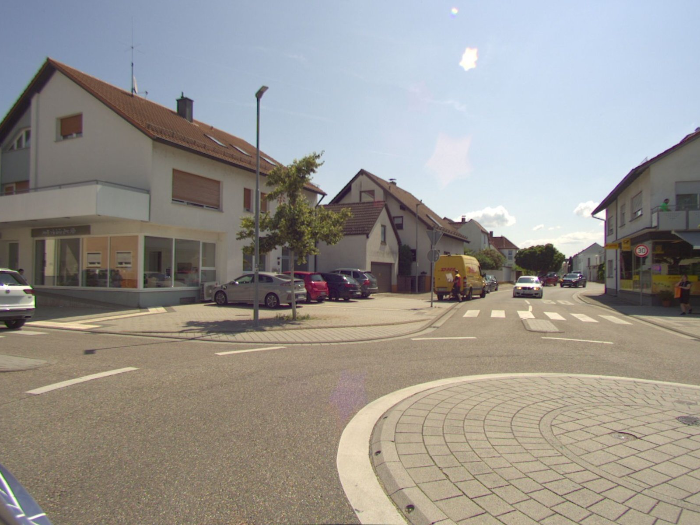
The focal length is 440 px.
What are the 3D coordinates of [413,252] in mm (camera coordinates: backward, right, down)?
(-38941, 5642, -864)

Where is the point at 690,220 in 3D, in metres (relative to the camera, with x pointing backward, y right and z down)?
(-19.98, 15.51, -1.84)

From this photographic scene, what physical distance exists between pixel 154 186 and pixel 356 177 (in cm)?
2201

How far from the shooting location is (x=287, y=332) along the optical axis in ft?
36.6

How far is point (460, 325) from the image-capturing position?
1368 cm

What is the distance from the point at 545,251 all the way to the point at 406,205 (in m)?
27.0

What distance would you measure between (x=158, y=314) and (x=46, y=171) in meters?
11.2

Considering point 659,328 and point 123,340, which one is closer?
point 123,340

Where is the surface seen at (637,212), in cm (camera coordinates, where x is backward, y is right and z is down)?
(-2498, 1640, -276)

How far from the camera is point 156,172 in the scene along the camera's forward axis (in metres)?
17.9

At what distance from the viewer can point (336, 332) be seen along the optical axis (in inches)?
442

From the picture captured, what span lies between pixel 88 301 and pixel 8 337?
943 centimetres

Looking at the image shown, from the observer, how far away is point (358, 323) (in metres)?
12.8

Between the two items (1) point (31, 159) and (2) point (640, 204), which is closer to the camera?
(1) point (31, 159)

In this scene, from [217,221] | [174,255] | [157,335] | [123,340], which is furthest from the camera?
[217,221]

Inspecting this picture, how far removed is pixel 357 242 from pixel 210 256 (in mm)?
9566

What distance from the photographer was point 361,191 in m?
37.5

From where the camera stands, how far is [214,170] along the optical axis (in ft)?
68.5

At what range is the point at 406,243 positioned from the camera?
3631cm

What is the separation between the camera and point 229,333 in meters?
11.0

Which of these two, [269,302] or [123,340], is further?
[269,302]

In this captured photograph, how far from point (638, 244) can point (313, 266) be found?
18.2m

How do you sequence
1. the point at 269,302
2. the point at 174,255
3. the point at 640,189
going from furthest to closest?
1. the point at 640,189
2. the point at 174,255
3. the point at 269,302
